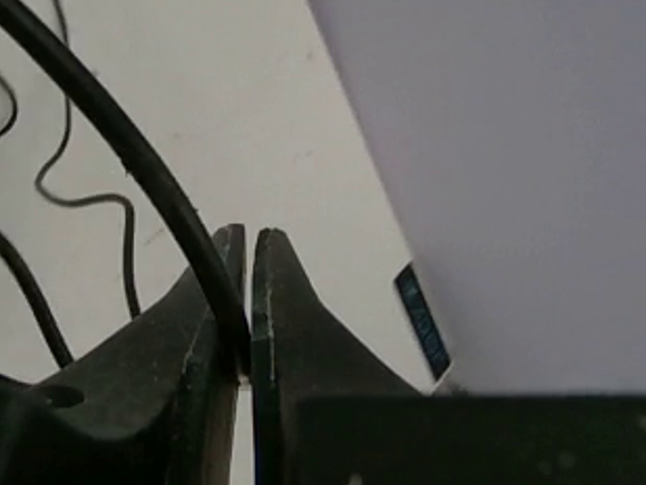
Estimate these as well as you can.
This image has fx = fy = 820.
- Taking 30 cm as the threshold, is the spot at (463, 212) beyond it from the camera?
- yes
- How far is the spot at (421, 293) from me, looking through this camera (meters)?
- Looks like 0.756 m.
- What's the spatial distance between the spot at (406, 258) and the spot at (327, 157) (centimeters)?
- Close to 13.1 cm.
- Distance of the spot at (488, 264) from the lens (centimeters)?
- It's roughly 70.9 cm from the lens.
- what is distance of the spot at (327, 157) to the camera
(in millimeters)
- Approximately 668 mm.
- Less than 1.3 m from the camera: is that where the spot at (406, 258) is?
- yes
